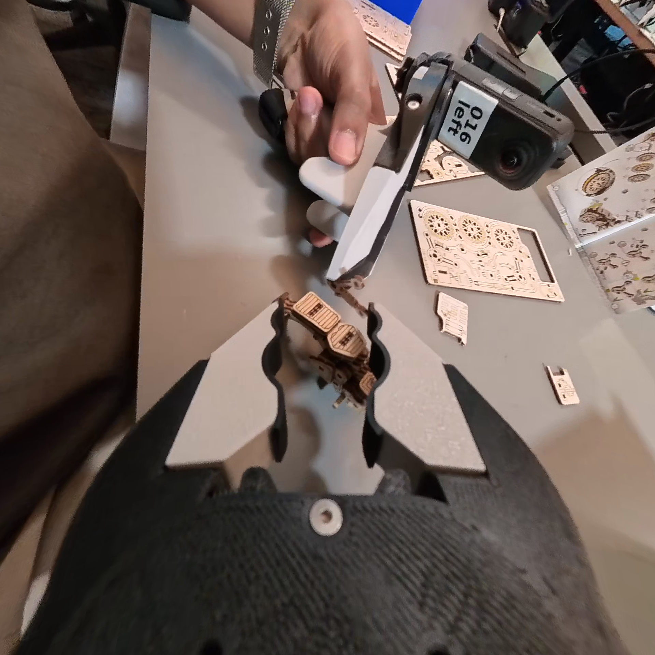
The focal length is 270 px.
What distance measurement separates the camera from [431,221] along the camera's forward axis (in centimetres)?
25.5

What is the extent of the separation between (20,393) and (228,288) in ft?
0.332

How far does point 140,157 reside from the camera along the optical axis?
206 mm

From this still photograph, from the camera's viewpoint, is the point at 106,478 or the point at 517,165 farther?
the point at 517,165

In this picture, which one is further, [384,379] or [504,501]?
[384,379]

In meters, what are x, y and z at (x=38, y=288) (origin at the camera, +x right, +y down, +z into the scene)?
(-0.124, -0.017, 0.118)

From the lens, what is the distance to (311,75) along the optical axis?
188mm

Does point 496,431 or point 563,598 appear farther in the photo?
point 496,431

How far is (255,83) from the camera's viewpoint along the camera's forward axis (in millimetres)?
249

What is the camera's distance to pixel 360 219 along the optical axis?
14.6 cm

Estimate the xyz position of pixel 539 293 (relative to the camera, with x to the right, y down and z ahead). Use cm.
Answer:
(20.6, -3.3, 26.7)

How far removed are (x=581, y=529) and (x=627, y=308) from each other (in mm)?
235

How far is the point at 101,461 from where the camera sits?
0.132 metres

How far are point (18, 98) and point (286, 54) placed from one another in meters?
0.161

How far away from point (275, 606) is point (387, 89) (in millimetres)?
434

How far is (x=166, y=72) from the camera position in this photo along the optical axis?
219mm

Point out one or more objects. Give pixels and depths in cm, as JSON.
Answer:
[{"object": "instruction booklet", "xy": [620, 230], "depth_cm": 30.0}, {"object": "partly built wooden model", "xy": [331, 336], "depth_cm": 13.7}, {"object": "grey table", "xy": [212, 219], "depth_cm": 18.5}]

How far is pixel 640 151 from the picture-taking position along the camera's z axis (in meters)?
0.282
